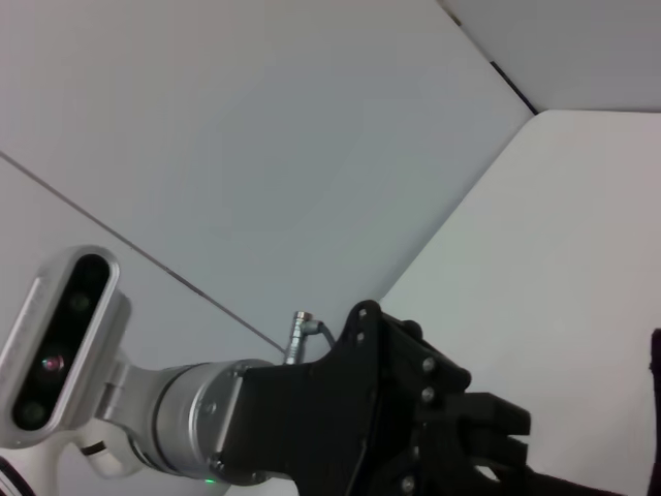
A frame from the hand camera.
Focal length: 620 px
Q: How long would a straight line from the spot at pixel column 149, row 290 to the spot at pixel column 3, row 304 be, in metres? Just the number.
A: 0.133
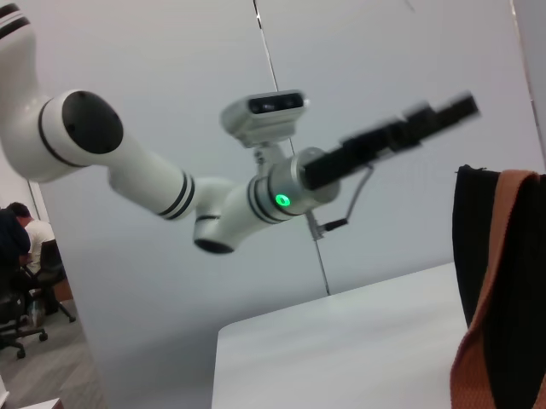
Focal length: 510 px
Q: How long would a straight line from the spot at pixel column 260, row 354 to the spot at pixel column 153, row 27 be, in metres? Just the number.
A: 0.510
